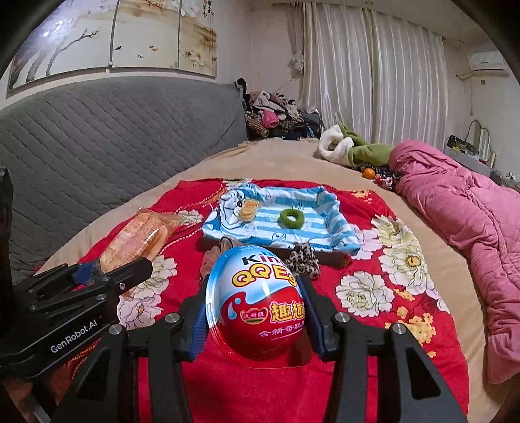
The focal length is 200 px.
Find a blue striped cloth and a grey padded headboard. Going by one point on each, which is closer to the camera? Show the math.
Blue striped cloth: pixel (327, 231), depth ≈ 47.8 cm
Grey padded headboard: pixel (152, 134), depth ≈ 79.7 cm
Compare the depths: 47.8 < 79.7
Answer: blue striped cloth
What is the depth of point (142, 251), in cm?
14.8
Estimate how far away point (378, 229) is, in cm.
48.5
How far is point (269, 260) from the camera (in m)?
0.10
